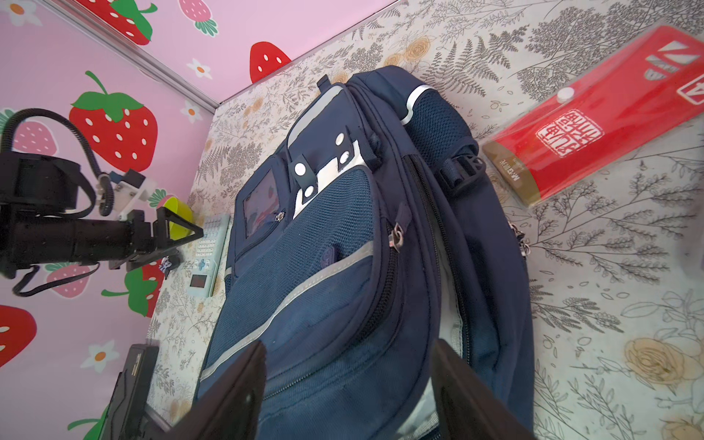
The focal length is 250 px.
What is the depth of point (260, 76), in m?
0.68
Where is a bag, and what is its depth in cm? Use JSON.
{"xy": [375, 259], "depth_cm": 15.2}
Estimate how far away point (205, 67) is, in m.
0.68
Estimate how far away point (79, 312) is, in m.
0.55
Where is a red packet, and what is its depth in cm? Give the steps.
Position in the image: (614, 124)
Edges: (580, 77), (630, 151)
Apparent span = sqrt((630 - 580)**2 + (151 - 77)**2) = 89 px
Physical span ~ 7.9 cm
Distance from the camera = focal length * physical span / apparent span = 250 * 7.9 / 89 = 22.2 cm
